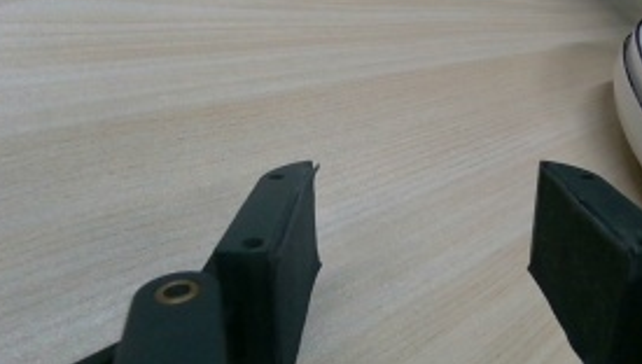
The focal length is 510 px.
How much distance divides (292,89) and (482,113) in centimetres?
8.7

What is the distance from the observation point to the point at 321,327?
13.1 cm

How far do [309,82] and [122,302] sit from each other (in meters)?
0.097

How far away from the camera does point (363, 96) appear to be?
0.620ft

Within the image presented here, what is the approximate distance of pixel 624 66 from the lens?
231mm

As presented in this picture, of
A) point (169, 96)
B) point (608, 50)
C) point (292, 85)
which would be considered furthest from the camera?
point (608, 50)

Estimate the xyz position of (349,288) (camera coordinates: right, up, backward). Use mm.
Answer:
(8, -29, -140)

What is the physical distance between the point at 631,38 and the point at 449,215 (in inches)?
6.23

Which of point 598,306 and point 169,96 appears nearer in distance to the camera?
point 598,306

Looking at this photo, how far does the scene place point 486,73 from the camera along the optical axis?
0.233 m

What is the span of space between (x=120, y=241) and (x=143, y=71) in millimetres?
57

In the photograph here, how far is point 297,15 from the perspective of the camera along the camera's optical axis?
0.202 metres

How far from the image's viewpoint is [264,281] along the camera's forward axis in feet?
0.235

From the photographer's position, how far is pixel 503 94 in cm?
22.7

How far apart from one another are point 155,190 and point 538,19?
0.832ft

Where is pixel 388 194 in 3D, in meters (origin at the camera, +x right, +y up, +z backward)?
(0.023, -0.004, -0.165)

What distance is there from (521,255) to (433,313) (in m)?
0.048

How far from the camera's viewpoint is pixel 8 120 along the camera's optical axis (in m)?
0.133

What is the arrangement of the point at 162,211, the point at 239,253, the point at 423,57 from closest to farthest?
the point at 239,253
the point at 162,211
the point at 423,57

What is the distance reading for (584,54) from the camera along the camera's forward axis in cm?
29.1

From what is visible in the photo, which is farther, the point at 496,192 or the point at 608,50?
the point at 608,50

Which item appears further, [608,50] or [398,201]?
[608,50]

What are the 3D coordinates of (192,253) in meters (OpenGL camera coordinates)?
(-0.031, -0.017, -0.130)
